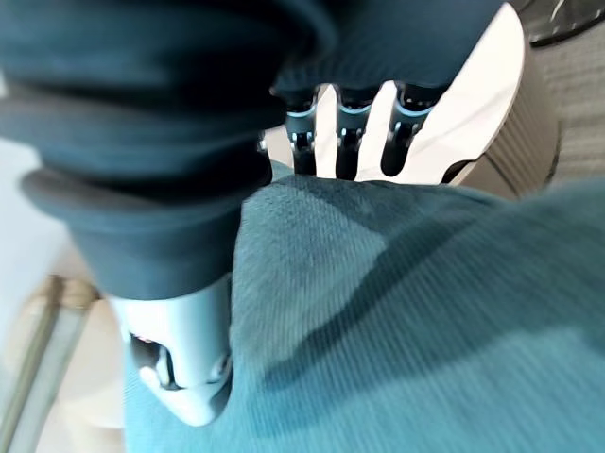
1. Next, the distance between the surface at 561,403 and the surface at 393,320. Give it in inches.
About 1.7in apart.
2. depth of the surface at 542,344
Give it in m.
Roughly 0.064m from the viewpoint.
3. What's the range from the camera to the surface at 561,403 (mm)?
Estimated at 48mm.
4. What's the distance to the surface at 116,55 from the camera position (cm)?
That's 3.9cm.
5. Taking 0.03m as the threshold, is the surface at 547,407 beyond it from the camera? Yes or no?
Yes
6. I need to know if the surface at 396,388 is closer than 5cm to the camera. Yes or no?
No
